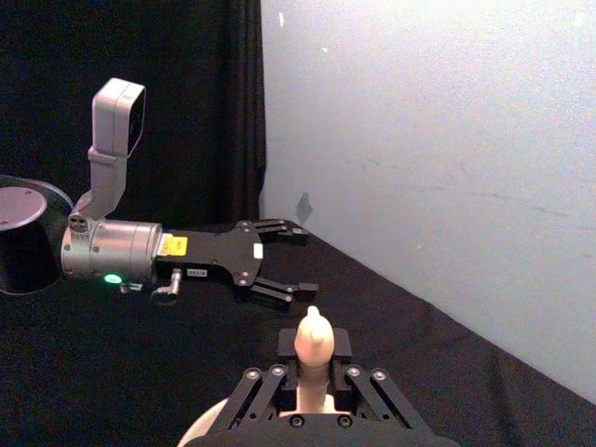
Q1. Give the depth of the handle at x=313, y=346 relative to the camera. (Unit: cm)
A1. 13.9 cm

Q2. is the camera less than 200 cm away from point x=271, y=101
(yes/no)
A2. yes

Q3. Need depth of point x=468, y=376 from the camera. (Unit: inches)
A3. 15.3 in

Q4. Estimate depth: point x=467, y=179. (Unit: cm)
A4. 46.3 cm

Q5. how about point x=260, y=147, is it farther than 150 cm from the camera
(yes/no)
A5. no

